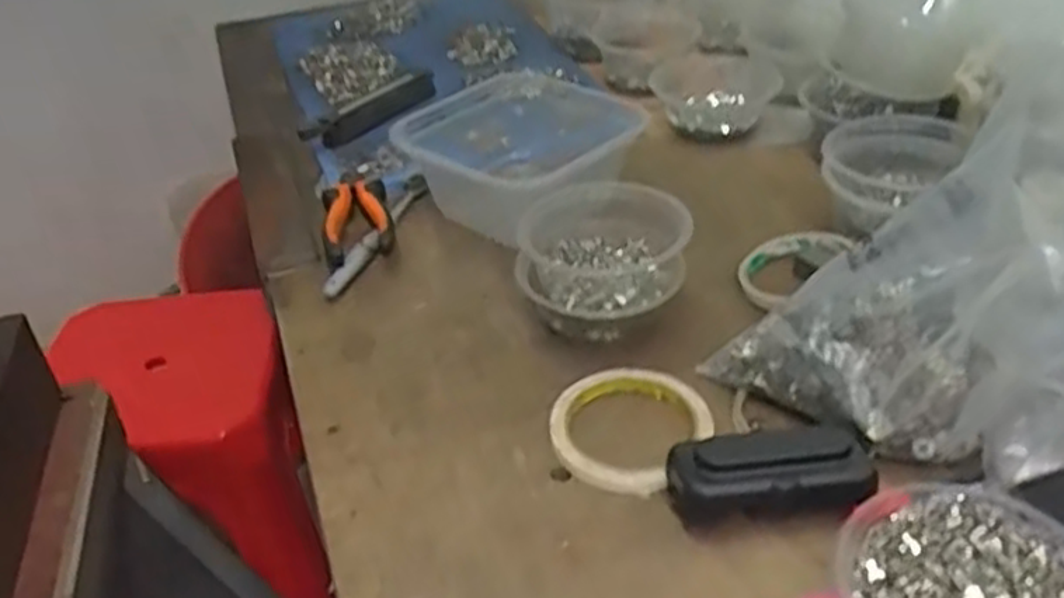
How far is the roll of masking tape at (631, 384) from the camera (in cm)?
55.3
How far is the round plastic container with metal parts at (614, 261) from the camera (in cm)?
63.7
